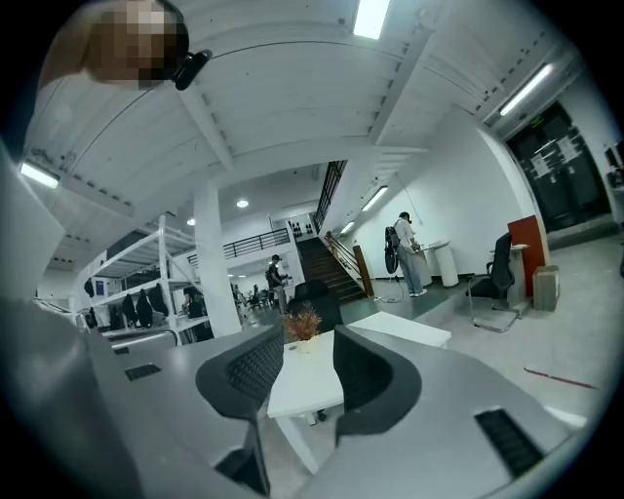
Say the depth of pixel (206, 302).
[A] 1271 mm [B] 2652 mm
[A] 1271 mm
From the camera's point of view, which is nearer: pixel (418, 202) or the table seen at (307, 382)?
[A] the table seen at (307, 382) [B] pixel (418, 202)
[A] the table seen at (307, 382)
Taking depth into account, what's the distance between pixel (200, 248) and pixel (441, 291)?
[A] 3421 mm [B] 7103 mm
[A] 3421 mm
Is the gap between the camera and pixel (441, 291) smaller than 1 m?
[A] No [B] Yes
[A] No
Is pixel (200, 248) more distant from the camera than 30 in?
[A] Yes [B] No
[A] Yes
